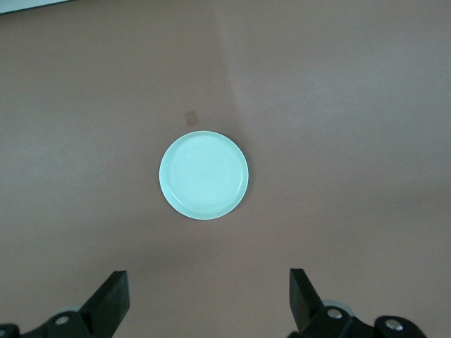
[request] With the gripper opened to 10 centimetres, will the pale mint-green plate fit between the fingers?
(a) No
(b) Yes
[reply] a
[request] Report the depth value at the pale mint-green plate.
(a) 501.0 centimetres
(b) 119.1 centimetres
(c) 58.1 centimetres
(d) 244.3 centimetres
[reply] c
